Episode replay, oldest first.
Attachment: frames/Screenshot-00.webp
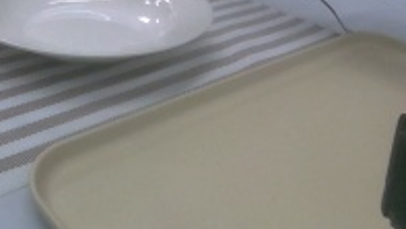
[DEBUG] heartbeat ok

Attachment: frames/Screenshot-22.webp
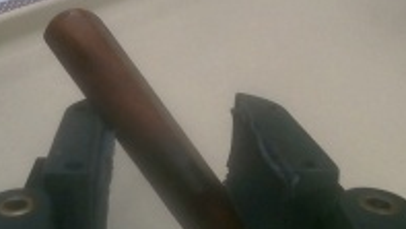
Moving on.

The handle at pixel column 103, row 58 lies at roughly 8.5 centimeters from the camera.
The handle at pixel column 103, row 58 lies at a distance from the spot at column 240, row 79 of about 12.0 centimeters.
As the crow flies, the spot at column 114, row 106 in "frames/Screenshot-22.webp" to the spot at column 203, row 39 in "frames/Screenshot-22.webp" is 12.6 centimeters.
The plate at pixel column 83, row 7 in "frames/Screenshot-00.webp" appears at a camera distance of 41.7 centimeters.
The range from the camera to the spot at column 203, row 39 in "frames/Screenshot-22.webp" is 20.6 centimeters.
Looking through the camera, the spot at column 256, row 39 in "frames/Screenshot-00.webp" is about 43.3 centimeters away.
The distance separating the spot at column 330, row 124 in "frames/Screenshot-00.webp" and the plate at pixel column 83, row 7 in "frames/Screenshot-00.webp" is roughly 24.7 centimeters.
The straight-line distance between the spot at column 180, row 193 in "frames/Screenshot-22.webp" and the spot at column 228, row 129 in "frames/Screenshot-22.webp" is 9.1 centimeters.
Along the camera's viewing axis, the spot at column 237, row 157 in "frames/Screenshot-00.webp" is 27.3 centimeters out.
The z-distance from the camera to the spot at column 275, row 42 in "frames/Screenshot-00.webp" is 43.7 centimeters.
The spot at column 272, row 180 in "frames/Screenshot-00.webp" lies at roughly 26.3 centimeters from the camera.
